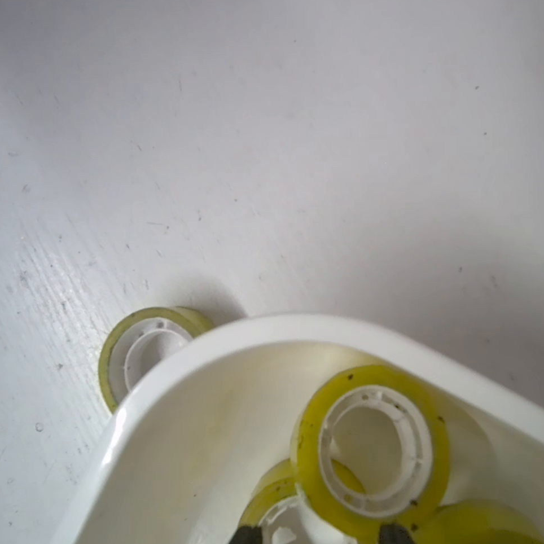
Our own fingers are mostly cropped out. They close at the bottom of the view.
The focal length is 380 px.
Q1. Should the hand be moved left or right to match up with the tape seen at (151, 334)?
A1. The tape seen at (151, 334) is positioned to the gripper's left.

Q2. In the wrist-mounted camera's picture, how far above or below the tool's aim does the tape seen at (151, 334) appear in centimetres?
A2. In the gripper frame, the vertical correction needed to align with the tape seen at (151, 334) is 2.4 cm up.

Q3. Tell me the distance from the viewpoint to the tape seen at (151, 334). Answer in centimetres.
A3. The camera's distance to the tape seen at (151, 334) comes out to 13.8 cm.

